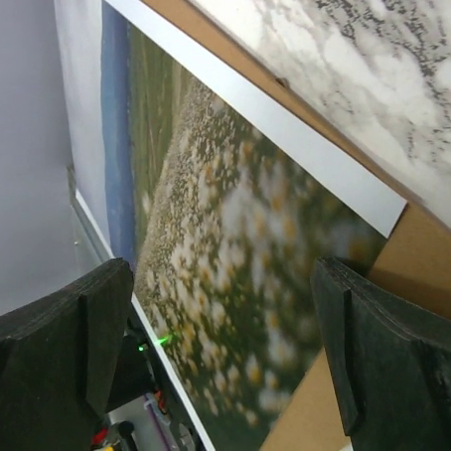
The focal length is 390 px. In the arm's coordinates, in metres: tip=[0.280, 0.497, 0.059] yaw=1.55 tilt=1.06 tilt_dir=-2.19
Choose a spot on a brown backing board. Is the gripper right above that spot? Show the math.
Brown backing board: at (426, 266)
Going straight down, the gripper lands at: (292, 243)
Offset right in the picture ≈ 0.059 m
Offset up in the picture ≈ 0.013 m, after correcting for the viewing angle (in raw pixels, the point is below the landing spot)
Picture right, in the arm's axes = (cos(yaw), sin(yaw)) = (cos(1.55), sin(1.55)) = (0.021, 1.000)
Picture up, in the arm's axes = (-sin(yaw), cos(yaw)) = (-1.000, 0.021)
Move = offset right * picture right + offset up * picture up = 0.059 * (0.021, 1.000) + 0.013 * (-1.000, 0.021) = (-0.012, 0.059) m
New position = tip + move = (0.280, 0.497) + (-0.012, 0.059) = (0.268, 0.556) m
Length of the move = sqrt((-0.012)^2 + 0.059^2) = 0.060 m
Lined up (within 0.02 m)? 0.060 >= 0.02, so no
